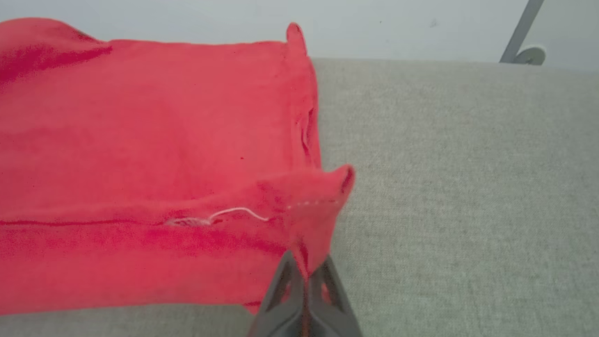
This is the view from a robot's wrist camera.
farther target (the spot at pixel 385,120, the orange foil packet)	no orange foil packet in this image
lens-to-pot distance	not visible
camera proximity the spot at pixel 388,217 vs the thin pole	the spot at pixel 388,217
